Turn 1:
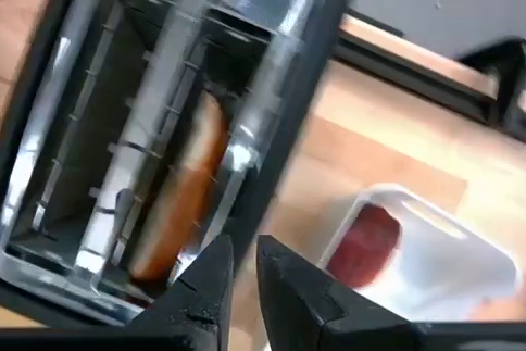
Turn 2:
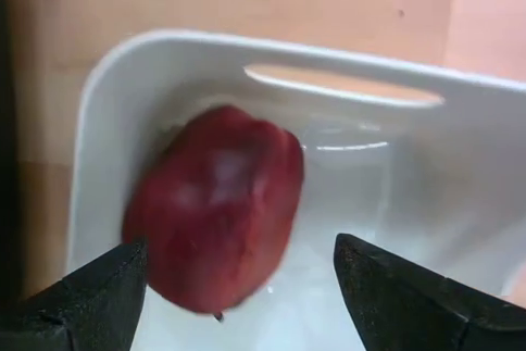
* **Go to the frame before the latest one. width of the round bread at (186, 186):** 0.02 m
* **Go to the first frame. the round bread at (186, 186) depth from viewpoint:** 0.17 m
